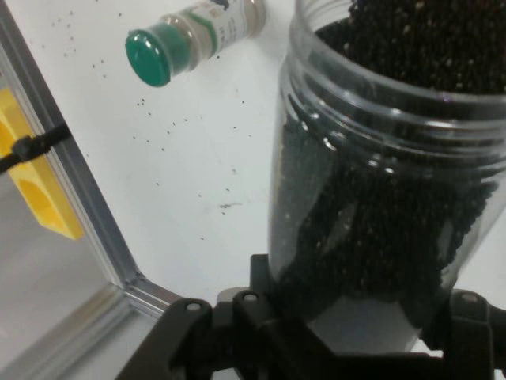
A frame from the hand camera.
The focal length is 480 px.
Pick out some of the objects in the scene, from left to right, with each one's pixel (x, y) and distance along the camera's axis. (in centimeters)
yellow plastic part: [35, 180], 93.2 cm
green-capped spice bottle: [176, 44], 30.0 cm

